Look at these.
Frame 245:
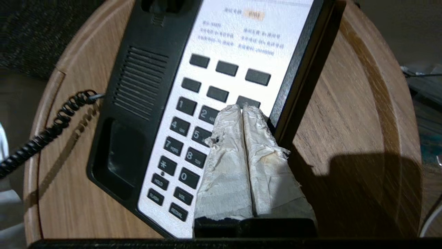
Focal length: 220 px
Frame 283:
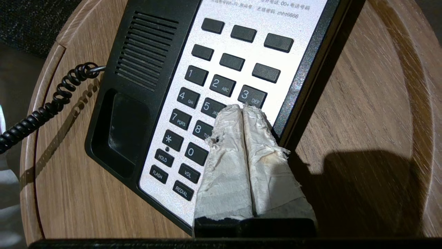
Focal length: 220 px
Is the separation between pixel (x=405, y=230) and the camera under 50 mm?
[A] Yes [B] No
B
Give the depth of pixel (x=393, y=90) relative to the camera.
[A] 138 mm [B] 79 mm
A
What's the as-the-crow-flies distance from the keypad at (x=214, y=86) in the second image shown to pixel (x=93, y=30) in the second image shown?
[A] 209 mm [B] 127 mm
A
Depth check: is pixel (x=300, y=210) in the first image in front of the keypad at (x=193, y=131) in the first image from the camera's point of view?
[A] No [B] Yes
B
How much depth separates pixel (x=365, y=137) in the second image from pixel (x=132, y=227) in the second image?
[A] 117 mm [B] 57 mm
B
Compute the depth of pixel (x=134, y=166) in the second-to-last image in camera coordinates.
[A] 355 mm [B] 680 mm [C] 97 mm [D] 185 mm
D
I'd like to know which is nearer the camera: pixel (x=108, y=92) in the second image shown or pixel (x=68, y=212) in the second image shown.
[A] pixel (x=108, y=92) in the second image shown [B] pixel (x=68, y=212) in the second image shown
A
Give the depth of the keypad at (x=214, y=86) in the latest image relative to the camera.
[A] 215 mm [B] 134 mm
B
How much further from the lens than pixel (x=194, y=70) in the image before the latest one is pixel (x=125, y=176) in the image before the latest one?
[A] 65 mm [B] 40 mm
B
